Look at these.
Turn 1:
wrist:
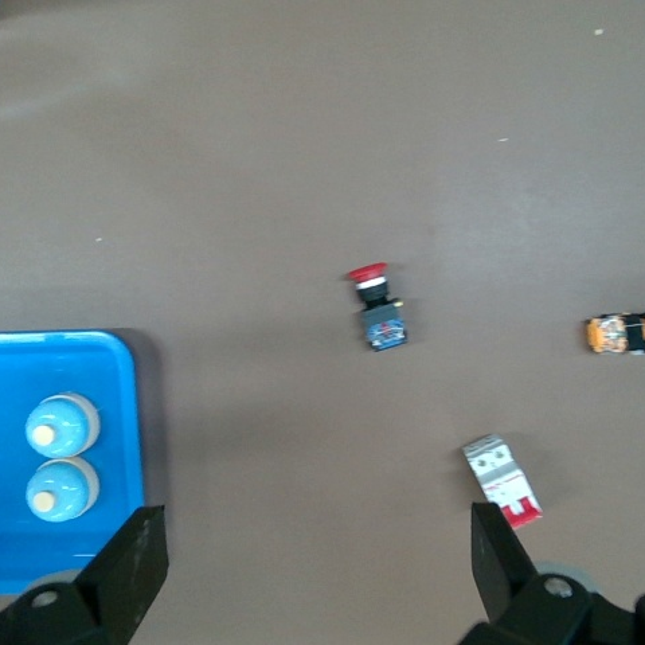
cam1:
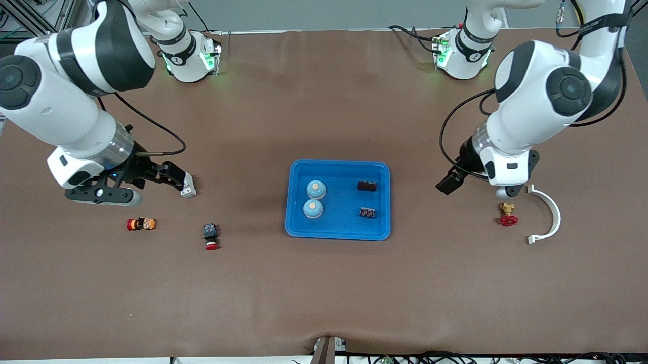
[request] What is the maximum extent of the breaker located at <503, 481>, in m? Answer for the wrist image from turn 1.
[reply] 0.084
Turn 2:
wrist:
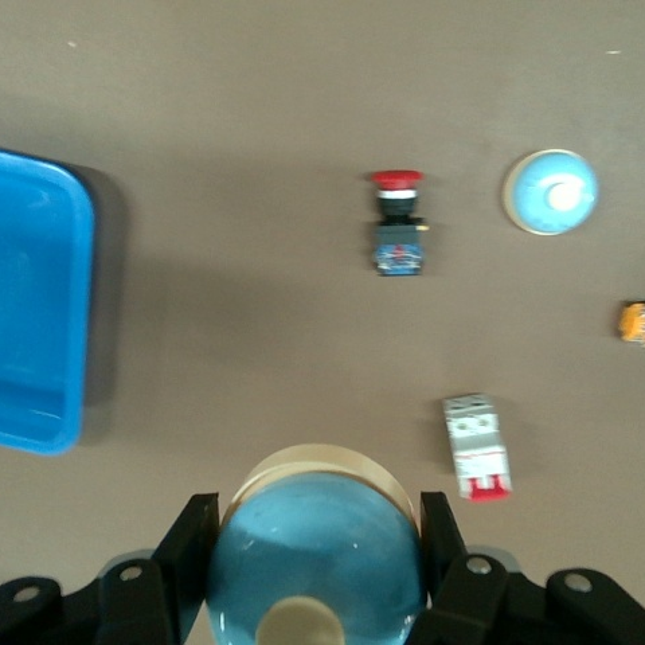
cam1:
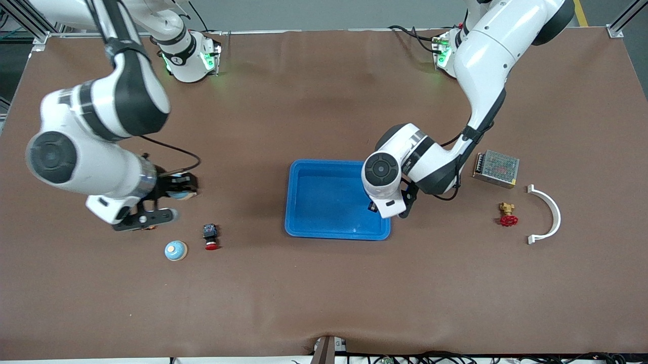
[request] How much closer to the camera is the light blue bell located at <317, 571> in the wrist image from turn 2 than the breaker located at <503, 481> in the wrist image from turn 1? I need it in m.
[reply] 0.327
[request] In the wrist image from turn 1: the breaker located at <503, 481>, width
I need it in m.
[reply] 0.037
